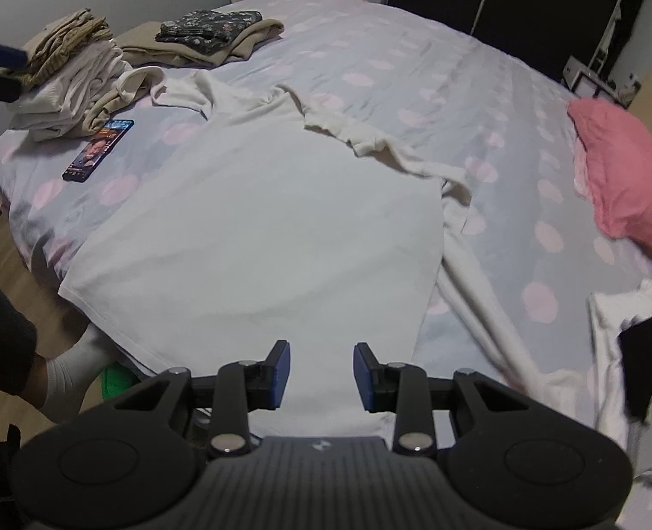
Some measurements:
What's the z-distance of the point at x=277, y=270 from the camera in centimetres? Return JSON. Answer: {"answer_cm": 36.1}
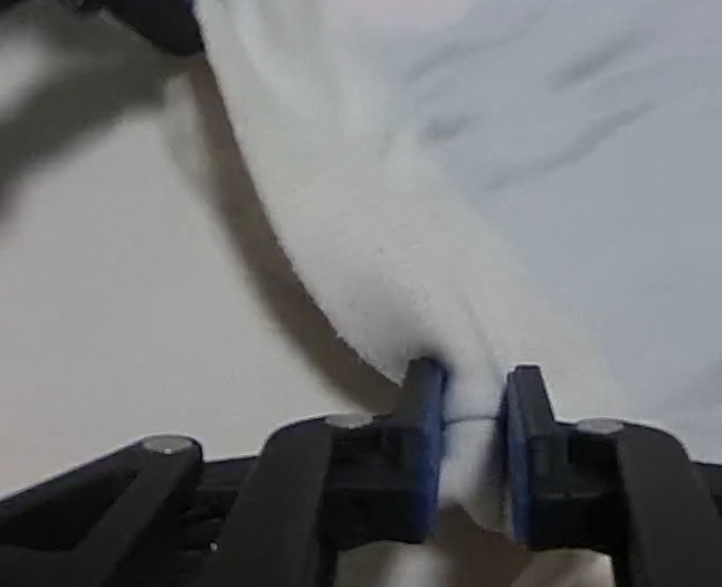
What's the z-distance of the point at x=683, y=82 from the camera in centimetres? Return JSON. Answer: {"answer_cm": 25.0}
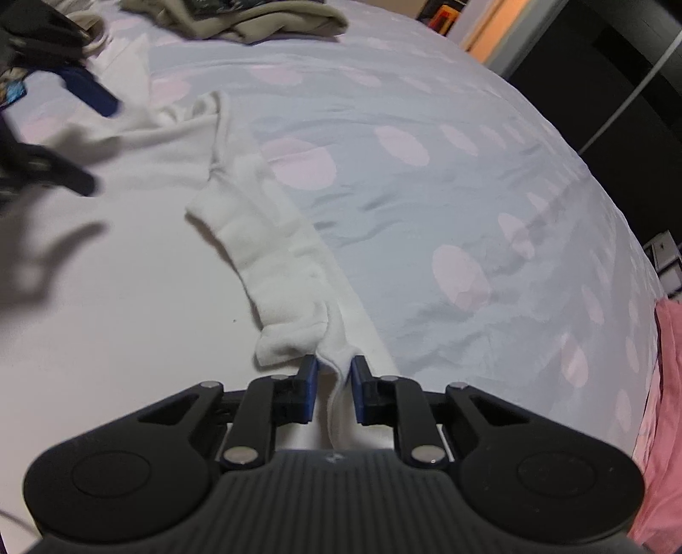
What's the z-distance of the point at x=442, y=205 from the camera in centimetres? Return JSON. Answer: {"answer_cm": 30.9}
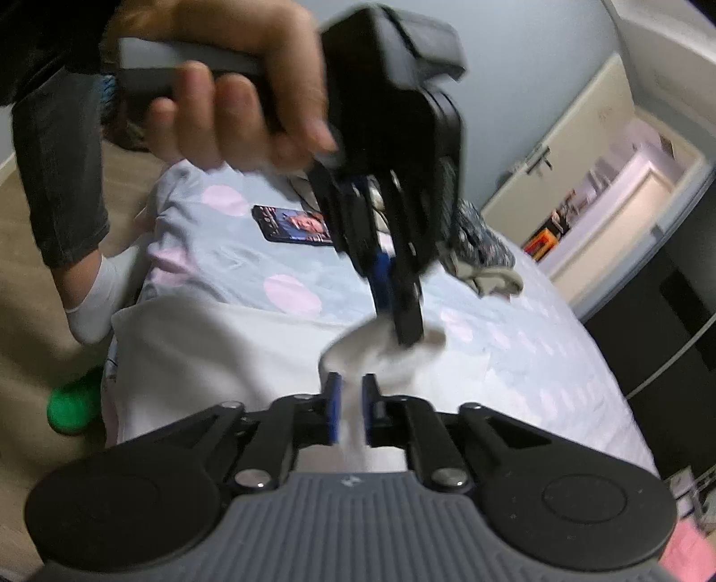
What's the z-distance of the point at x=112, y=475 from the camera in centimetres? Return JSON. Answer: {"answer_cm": 4.6}
